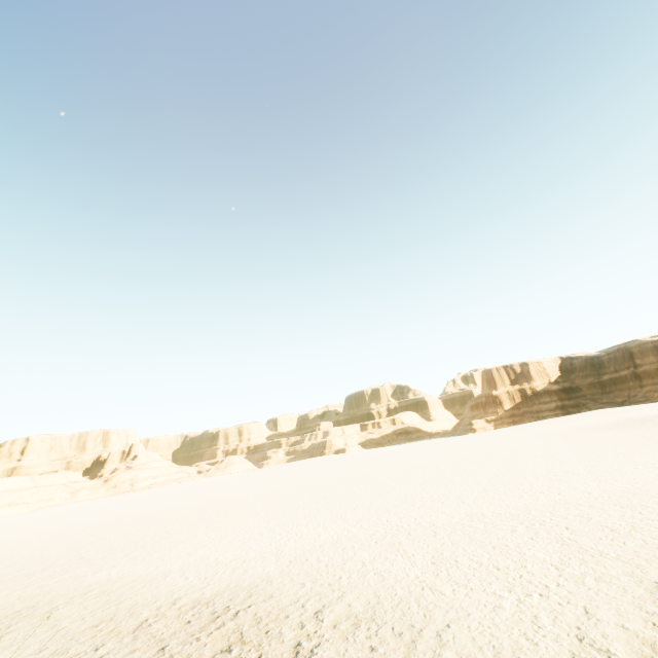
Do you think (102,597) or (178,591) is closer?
(178,591)

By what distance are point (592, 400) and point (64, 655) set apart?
9393 cm

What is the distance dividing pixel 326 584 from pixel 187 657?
2.67 meters

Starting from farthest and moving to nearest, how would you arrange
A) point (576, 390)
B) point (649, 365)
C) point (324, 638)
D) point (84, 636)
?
point (576, 390) → point (649, 365) → point (84, 636) → point (324, 638)

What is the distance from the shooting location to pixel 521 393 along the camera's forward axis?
79.0 m

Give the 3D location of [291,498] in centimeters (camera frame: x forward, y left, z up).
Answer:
(2067, 236, -1063)

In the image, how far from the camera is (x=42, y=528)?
2931 cm

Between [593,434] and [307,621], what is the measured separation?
3234cm

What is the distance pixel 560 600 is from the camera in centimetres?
459

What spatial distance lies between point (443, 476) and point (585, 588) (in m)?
14.7

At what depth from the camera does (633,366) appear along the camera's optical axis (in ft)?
234

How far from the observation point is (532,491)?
11242mm

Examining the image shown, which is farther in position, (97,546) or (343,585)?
(97,546)

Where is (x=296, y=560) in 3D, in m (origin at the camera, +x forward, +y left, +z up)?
(8.30, 0.82, -5.85)

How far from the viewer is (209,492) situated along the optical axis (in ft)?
125

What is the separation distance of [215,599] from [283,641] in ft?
8.97

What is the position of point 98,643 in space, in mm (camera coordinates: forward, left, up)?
(5734, 4023, -5475)

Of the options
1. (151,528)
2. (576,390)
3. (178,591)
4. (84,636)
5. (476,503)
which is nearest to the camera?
(84,636)

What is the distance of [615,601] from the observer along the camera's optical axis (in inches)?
171

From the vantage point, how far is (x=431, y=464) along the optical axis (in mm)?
26609

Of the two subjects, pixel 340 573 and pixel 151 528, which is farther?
pixel 151 528

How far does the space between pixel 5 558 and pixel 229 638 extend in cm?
1975

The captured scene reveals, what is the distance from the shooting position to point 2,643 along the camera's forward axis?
6434mm
